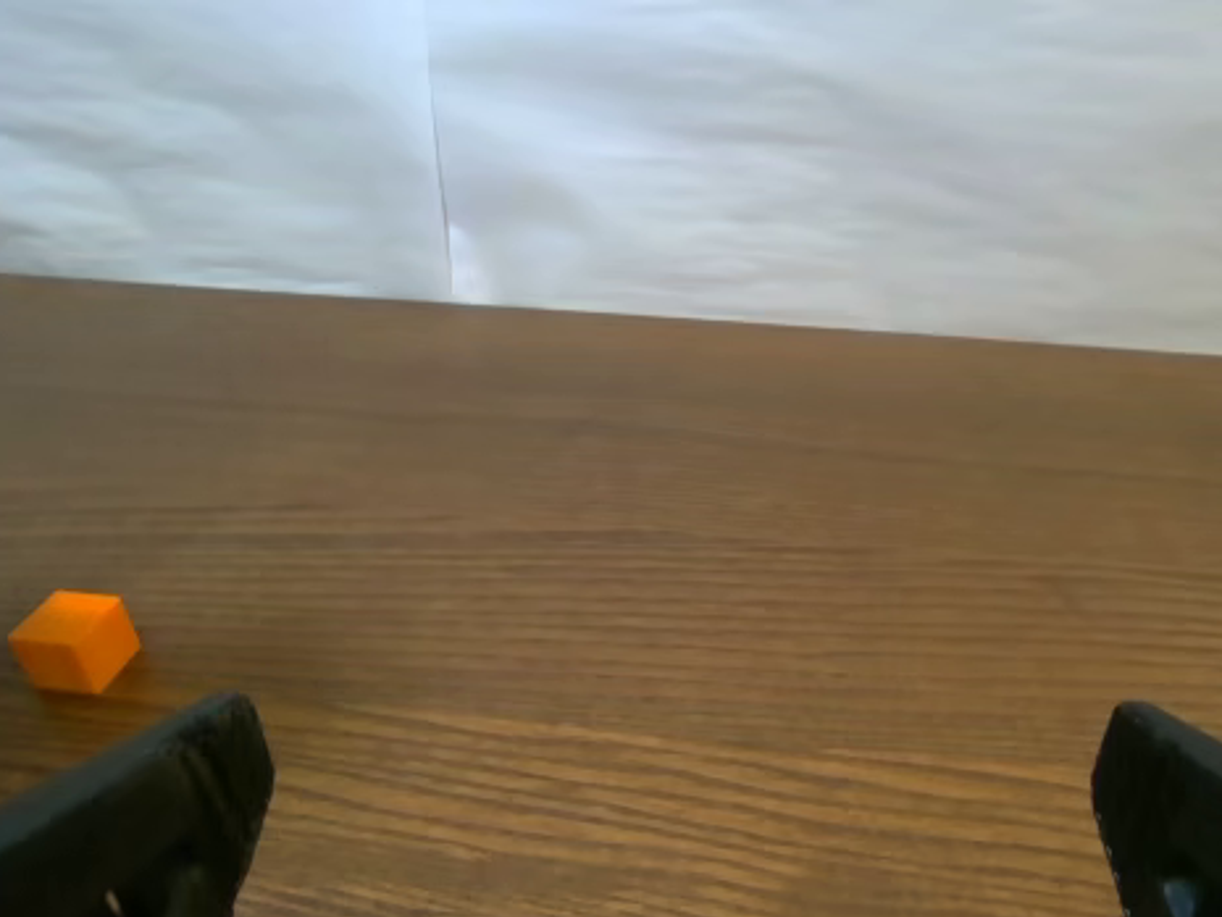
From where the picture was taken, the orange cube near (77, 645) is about 0.31 metres away.
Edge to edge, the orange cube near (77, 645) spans 0.04 metres.
